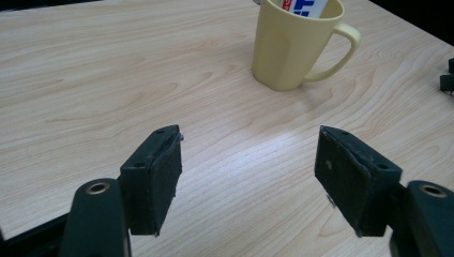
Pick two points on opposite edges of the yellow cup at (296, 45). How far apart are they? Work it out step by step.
Actual size ~ 10.9 cm
Edge pixels: (255, 45), (358, 45)
Size in pixels = 358 - 255 = 103 px
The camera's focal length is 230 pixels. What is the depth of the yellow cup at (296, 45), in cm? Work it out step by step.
Depth = focal length * actual size / size in pixels = 230 * 10.9 / 103 = 24.3 cm
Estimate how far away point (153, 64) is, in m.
0.304
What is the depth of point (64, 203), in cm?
18.8
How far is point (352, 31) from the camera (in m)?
0.234
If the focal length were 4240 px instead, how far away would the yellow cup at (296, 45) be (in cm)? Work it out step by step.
Depth = focal length * actual size / size in pixels = 4240 * 10.9 / 103 = 448.7 cm
